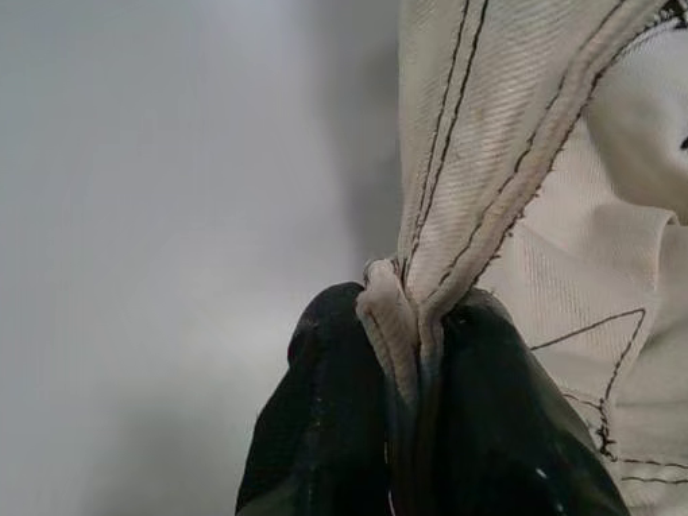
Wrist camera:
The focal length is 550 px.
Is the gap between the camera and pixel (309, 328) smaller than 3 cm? No.
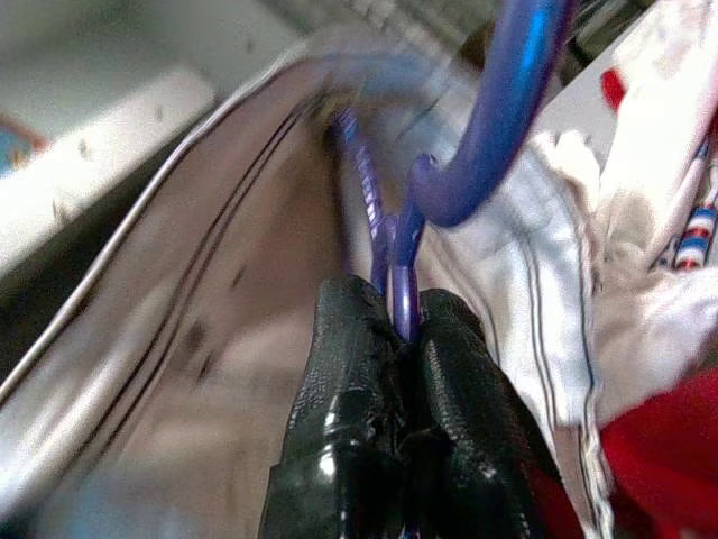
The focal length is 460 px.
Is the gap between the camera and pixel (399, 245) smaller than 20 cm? Yes.
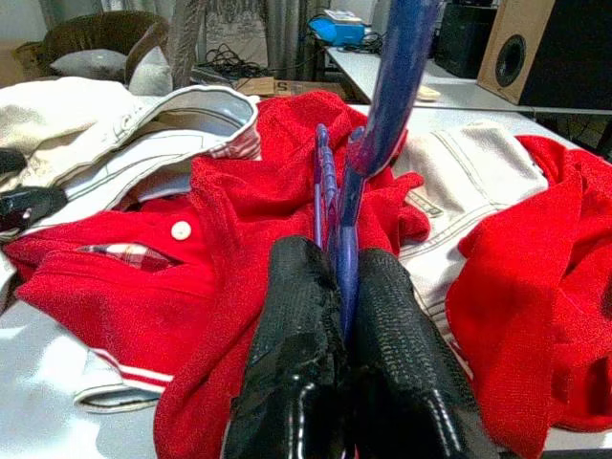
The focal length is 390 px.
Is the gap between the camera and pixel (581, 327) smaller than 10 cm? No.
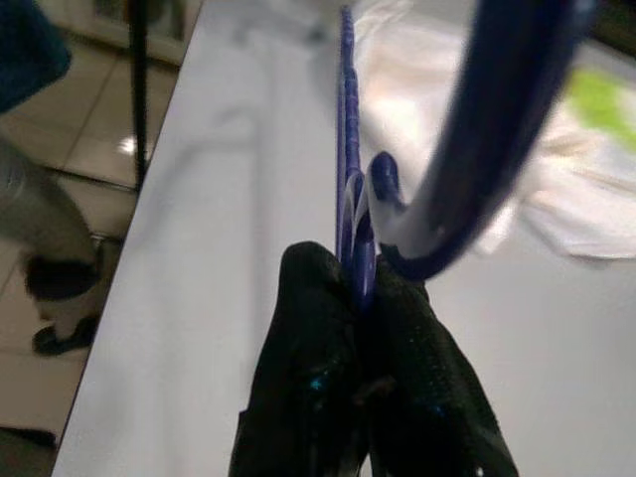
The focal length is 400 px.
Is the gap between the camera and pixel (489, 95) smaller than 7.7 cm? Yes.
